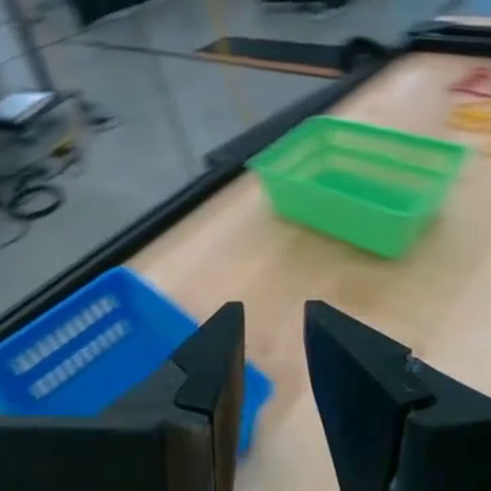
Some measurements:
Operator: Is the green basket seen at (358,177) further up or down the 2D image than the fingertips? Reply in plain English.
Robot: The green basket seen at (358,177) is further up in the 2D image.
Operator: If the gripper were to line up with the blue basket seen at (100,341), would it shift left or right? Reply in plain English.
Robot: With respect to the fingers, the blue basket seen at (100,341) is located on the left.
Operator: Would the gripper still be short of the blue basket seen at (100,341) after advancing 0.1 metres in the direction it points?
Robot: Yes.
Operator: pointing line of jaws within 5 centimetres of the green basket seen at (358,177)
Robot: No.
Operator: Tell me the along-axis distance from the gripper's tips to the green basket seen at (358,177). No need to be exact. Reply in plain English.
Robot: For the fingertips to be even with the green basket seen at (358,177), the arm must advance 0.34 metres.
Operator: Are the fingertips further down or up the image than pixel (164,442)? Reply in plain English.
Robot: In the image, the fingertips appear further up.
